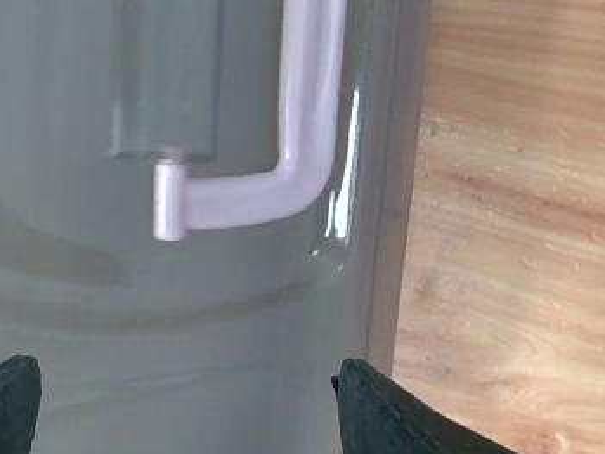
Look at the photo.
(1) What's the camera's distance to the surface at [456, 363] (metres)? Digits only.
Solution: 0.397
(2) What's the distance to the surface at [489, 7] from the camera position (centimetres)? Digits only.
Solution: 37.8
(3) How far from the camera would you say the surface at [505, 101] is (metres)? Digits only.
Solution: 0.381
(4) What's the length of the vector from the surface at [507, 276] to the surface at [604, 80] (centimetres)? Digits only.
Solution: 11.1
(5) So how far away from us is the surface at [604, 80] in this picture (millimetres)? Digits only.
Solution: 375
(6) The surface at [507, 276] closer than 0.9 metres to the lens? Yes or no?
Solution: Yes
